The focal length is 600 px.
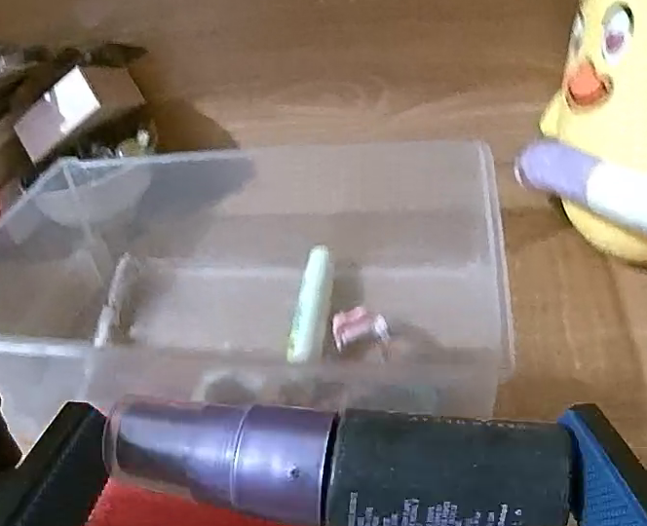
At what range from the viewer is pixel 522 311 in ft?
0.991

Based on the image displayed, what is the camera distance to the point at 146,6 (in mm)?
400

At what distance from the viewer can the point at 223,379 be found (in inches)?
7.80

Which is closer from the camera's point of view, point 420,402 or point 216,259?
point 420,402

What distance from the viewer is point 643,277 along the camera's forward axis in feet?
1.011

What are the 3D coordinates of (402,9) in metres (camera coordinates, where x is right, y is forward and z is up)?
(0.053, 0.379, 0.171)

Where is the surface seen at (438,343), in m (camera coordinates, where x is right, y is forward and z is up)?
(0.057, 0.292, -0.040)

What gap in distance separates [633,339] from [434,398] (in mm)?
147

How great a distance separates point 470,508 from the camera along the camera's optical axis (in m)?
0.094

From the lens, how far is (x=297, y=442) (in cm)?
10.3

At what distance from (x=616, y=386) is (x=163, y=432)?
8.61 inches

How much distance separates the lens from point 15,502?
0.257 ft

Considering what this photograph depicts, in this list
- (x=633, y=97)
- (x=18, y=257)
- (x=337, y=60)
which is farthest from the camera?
(x=337, y=60)

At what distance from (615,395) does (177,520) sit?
0.638 feet

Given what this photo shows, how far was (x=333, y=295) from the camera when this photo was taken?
13.10 inches

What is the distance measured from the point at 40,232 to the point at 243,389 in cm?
19.9

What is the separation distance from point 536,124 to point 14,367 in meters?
0.367

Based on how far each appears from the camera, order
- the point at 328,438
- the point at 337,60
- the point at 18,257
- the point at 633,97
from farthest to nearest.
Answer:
the point at 337,60, the point at 18,257, the point at 633,97, the point at 328,438

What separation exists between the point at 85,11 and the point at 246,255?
23.5 cm

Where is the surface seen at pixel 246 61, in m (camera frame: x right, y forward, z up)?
(-0.056, 0.417, 0.145)

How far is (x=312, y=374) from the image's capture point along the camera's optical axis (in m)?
0.188

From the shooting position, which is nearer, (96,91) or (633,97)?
(633,97)

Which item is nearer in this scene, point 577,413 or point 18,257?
point 577,413
